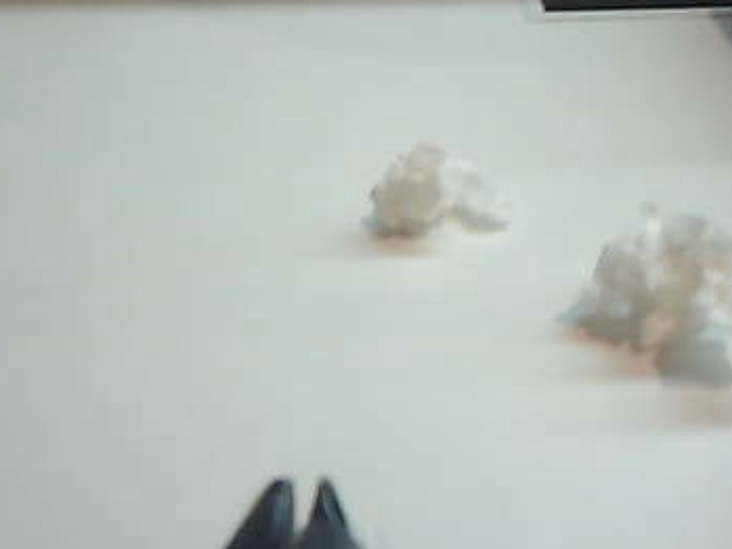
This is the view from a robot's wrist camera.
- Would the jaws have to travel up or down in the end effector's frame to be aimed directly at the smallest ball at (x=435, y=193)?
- Down.
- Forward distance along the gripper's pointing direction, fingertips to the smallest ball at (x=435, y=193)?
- 287 mm.
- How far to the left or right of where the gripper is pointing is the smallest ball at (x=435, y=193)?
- Right by 24 mm.
